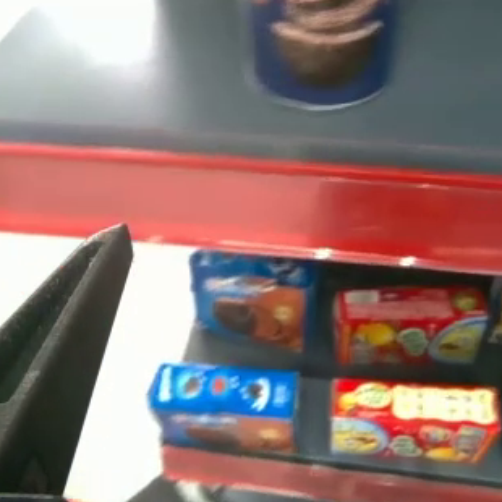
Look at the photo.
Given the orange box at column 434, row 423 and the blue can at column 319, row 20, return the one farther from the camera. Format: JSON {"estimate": "orange box"}
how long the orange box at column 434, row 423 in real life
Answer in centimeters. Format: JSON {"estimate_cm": 15}
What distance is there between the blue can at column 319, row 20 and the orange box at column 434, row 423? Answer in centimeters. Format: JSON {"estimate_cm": 38}
